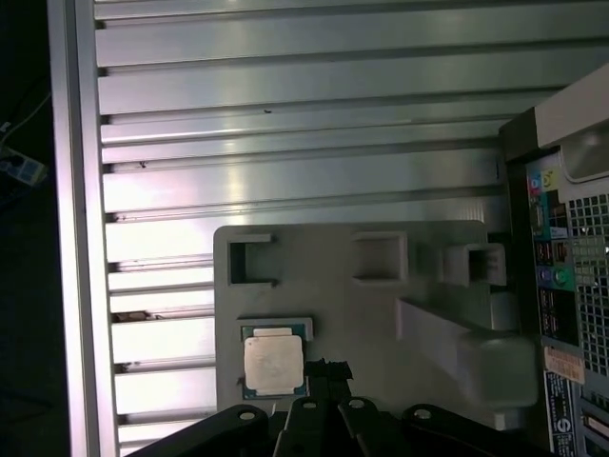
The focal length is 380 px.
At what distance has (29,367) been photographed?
1093 millimetres

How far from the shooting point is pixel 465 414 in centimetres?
29.6

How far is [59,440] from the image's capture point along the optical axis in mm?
1094

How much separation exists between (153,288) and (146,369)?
6.4 centimetres

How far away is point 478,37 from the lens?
312 mm

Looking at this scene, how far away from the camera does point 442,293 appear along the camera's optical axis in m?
0.297

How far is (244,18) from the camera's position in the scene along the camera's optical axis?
30.8 centimetres

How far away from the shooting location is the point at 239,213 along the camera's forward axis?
0.301 m

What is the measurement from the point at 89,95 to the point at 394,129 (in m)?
0.249

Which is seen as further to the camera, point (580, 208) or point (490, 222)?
point (490, 222)

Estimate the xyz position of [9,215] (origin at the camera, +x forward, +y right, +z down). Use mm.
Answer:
(1102, -873, -52)

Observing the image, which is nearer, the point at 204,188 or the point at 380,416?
the point at 380,416

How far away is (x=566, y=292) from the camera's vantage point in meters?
0.256

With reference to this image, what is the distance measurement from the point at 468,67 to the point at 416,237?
5.90 inches

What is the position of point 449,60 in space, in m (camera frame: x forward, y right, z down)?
(0.310, 0.121, -0.144)

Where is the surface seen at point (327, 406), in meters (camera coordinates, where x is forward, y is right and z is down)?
(0.115, 0.007, 0.053)

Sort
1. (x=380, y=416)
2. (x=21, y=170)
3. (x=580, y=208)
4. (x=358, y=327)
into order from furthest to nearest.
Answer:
(x=21, y=170)
(x=358, y=327)
(x=580, y=208)
(x=380, y=416)

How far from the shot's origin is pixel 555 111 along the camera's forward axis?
9.22 inches

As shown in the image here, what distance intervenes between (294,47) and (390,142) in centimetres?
11.1

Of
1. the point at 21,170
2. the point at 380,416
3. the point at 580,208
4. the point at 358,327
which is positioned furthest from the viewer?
the point at 21,170

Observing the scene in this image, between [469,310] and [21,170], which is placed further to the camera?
[21,170]

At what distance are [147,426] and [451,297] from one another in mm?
260

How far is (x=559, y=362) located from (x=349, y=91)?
25.7 centimetres
